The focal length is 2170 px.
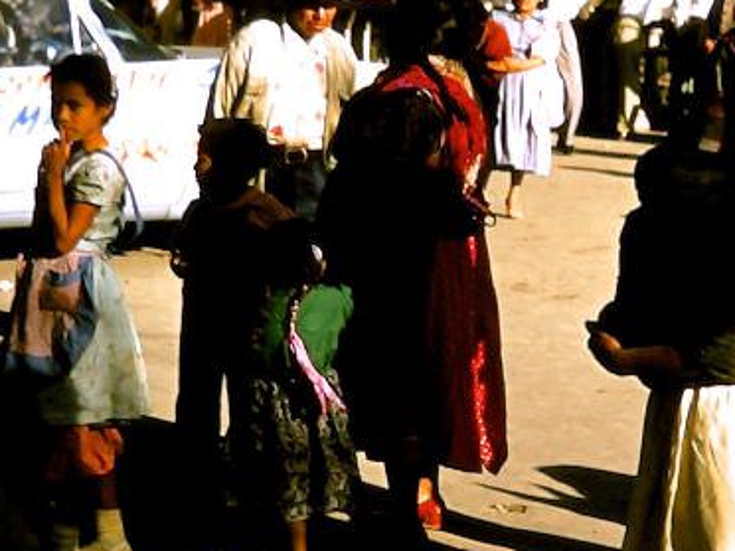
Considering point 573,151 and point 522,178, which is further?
point 573,151

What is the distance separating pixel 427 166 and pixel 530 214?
8306 mm

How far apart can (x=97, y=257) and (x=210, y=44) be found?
9540 millimetres

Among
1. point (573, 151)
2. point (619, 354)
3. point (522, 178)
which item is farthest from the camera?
point (573, 151)

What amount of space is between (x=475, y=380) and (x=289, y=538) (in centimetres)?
88

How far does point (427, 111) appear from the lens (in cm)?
671

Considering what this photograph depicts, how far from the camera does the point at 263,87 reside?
8.90m

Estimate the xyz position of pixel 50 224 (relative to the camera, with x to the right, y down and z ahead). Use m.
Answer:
(-0.97, -0.16, 6.59)

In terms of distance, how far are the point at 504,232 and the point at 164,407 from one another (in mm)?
5546

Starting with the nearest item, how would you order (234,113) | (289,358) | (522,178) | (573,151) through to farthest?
(289,358) < (234,113) < (522,178) < (573,151)

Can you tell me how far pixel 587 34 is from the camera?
21070 millimetres

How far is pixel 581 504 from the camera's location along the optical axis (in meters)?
7.64

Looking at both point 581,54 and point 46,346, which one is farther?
point 581,54

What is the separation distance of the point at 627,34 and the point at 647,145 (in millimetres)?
1035

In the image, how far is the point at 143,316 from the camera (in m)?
11.0

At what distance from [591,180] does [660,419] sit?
1236cm

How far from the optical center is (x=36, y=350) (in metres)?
6.57

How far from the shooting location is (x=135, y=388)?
6.65 meters

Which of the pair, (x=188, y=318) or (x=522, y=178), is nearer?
(x=188, y=318)

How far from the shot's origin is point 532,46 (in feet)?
48.3

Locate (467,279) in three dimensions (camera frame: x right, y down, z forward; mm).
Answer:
(321, 13, 6972)

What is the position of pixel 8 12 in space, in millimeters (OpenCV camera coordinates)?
(-2088, -1530, 12580)

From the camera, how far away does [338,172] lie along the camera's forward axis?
22.3ft
